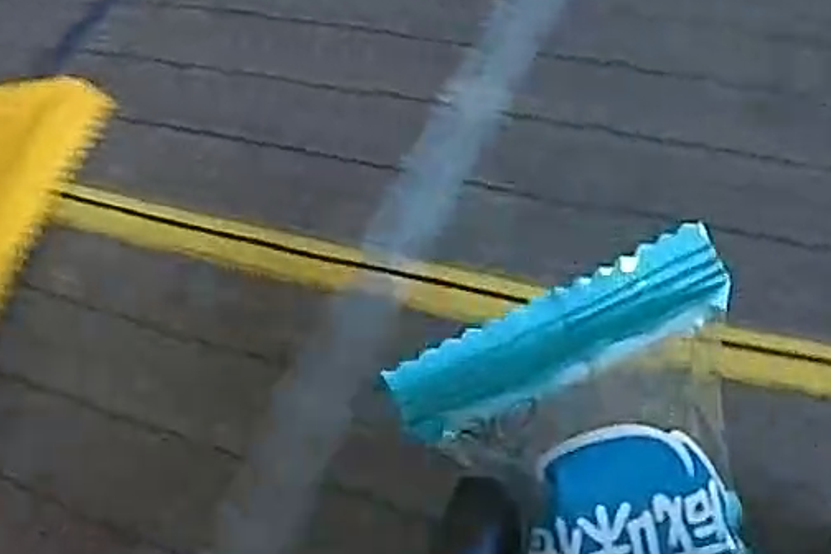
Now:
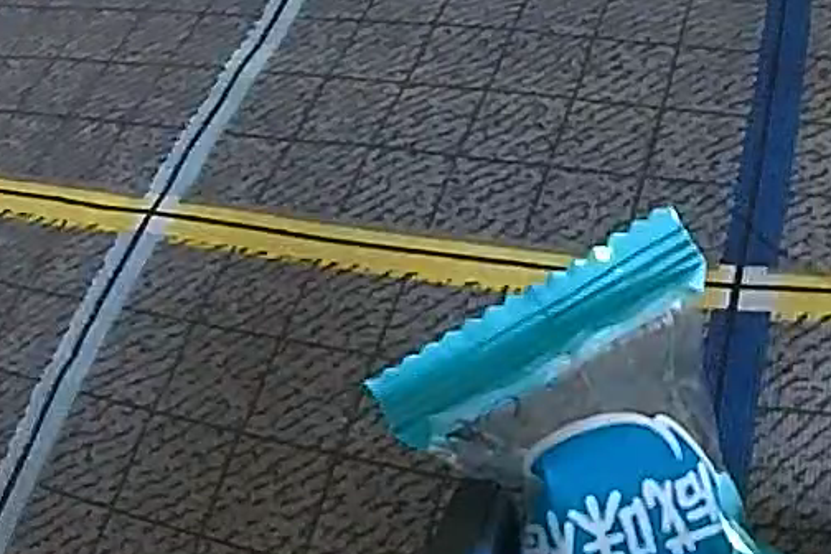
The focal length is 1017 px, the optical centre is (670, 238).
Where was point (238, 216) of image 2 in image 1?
[489, 285]
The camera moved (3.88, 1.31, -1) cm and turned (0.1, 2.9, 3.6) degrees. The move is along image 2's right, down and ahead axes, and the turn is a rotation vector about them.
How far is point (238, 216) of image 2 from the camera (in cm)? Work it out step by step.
Match in image 1: (489, 285)
Lens distortion: too large to triangulate
Depth by eye ≈ 16.2 cm
